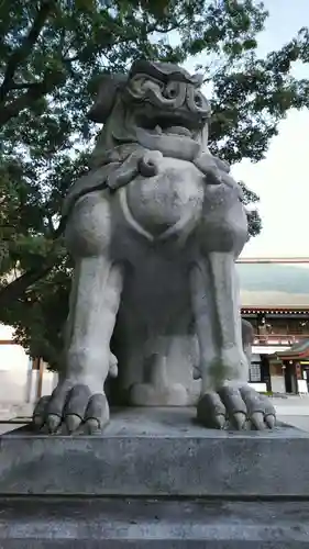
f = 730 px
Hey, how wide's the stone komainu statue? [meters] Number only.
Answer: 0.65
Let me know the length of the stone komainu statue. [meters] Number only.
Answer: 1.40
